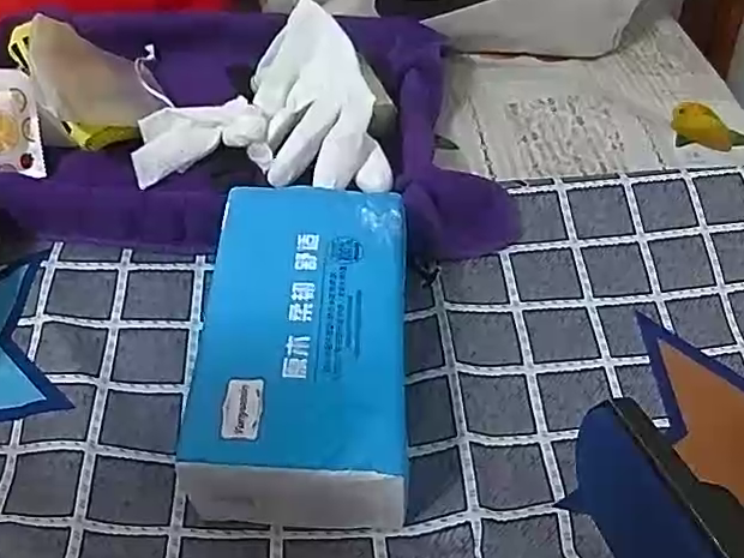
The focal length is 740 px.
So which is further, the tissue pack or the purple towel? the purple towel
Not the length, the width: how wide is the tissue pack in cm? 8.7 cm
